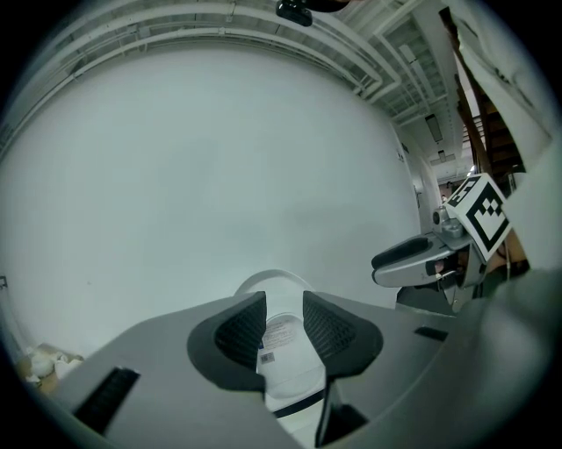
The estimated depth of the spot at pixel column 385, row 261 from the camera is 187 millimeters.
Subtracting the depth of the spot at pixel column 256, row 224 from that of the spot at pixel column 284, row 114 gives 107 millimeters.
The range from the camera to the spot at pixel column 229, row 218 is 449 millimeters.
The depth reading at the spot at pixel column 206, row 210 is 421 millimeters.
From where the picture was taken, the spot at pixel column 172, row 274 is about 353 millimeters away.
